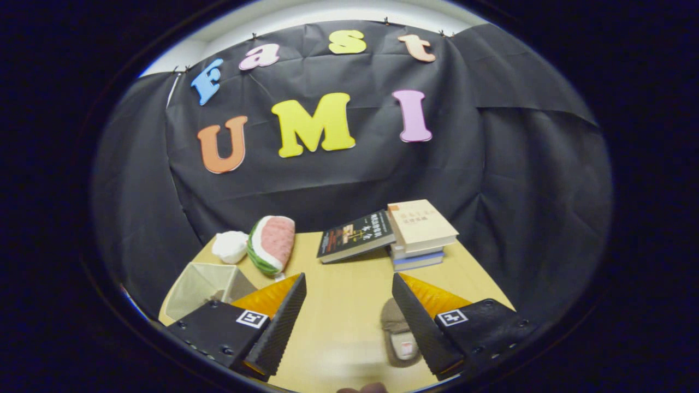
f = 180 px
**Question:** How far is the light wooden table @ (x=349, y=305) from me, looking through this camera?
[A] 0.539m [B] 0.368m [C] 0.790m [D] 1.158m
**Answer:** B

**Question:** Camera distance of the surface at (x=493, y=170)?
[A] 0.379m [B] 0.729m
**Answer:** B

**Question:** what depth is the surface at (x=303, y=147) at
[A] 1.937m [B] 0.455m [C] 0.737m [D] 1.195m
**Answer:** C

